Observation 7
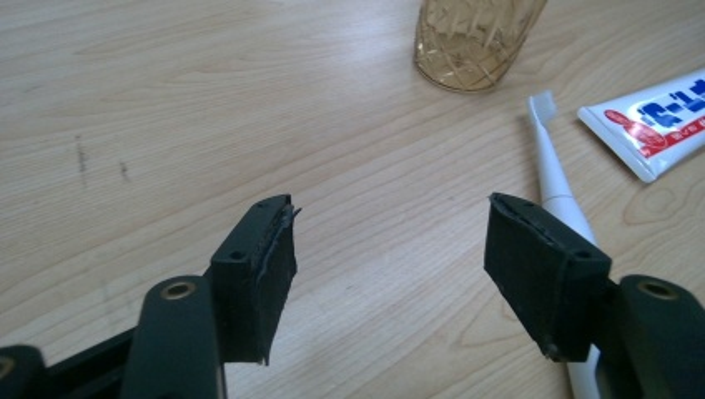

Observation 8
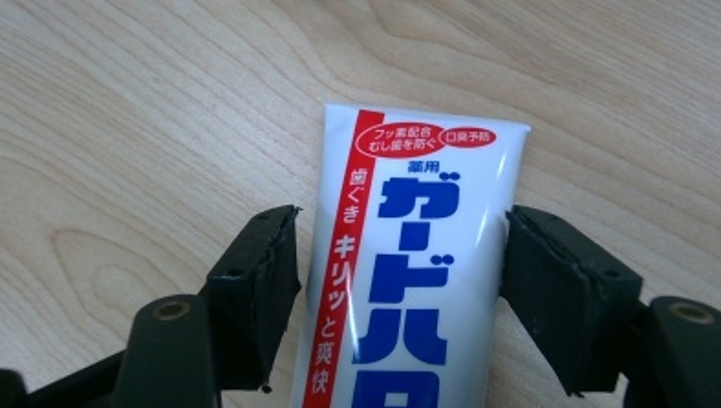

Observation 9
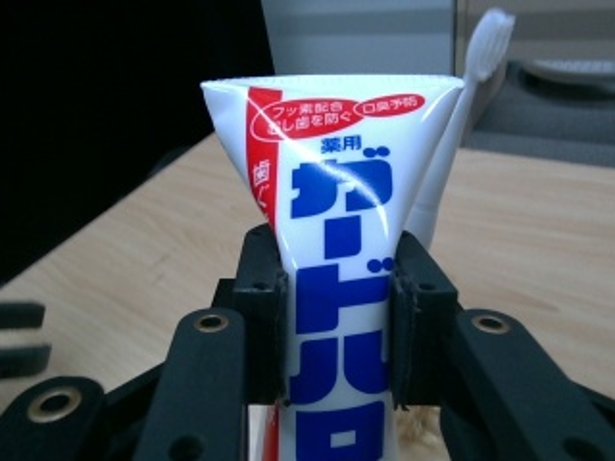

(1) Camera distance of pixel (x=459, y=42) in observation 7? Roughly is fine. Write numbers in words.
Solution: twenty-three centimetres
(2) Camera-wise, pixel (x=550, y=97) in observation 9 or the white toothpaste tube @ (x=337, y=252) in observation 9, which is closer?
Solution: the white toothpaste tube @ (x=337, y=252) in observation 9
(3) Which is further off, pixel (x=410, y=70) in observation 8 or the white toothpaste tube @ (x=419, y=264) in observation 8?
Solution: pixel (x=410, y=70) in observation 8
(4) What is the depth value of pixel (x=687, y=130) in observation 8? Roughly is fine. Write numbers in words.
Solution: twelve centimetres
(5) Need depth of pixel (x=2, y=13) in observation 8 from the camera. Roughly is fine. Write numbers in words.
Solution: fifteen centimetres
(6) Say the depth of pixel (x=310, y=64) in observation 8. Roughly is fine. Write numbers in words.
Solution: fourteen centimetres
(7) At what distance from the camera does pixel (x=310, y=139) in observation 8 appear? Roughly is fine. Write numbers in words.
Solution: thirteen centimetres
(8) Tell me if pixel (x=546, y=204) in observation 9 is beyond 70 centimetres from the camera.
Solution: no
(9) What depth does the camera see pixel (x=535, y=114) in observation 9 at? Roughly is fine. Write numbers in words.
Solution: one hundred fifty-three centimetres
